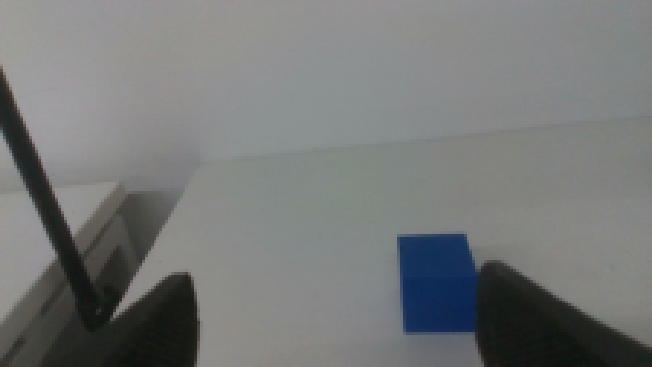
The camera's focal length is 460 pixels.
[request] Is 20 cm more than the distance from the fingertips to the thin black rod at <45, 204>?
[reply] No.
